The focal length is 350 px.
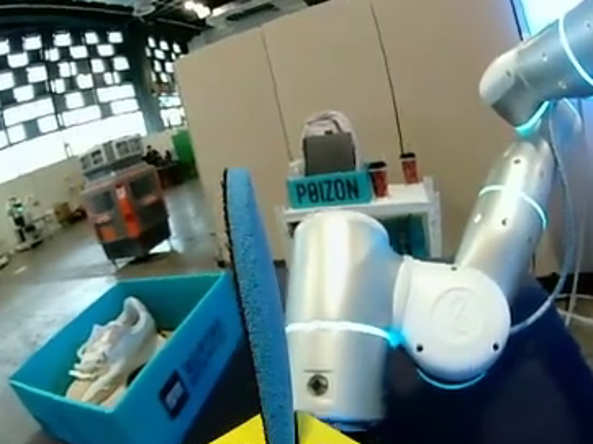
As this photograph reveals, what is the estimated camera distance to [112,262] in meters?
3.90

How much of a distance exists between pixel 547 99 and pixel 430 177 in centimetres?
153.1

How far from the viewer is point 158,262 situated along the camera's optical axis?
3604mm

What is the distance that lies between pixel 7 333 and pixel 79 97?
20.150ft

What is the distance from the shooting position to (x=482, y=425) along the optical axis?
35.4cm

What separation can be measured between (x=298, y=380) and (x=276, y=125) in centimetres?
208.7

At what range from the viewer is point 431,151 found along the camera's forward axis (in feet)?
6.00

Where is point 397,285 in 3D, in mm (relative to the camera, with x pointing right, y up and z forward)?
(87, -53, 287)

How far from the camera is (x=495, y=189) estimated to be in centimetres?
37.8

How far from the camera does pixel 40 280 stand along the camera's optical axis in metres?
3.93

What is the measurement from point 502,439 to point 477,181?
1.71 metres

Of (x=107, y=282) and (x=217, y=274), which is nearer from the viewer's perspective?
(x=217, y=274)

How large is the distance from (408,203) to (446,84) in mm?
772

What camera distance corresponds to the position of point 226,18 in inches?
287.61

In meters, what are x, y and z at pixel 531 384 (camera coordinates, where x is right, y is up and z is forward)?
(0.360, -0.225, 0.391)

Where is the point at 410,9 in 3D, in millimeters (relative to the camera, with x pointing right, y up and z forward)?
(630, 1222, 1608)

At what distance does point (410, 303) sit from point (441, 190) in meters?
1.77

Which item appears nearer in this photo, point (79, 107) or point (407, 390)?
point (407, 390)

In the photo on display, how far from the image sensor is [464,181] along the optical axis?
179.6 centimetres

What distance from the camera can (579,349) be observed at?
417 mm

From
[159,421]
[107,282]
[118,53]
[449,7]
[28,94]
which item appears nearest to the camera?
[159,421]

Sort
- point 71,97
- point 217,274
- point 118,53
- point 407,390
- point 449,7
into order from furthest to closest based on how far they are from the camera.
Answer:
point 118,53, point 71,97, point 449,7, point 217,274, point 407,390

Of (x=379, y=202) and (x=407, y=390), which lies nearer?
(x=407, y=390)
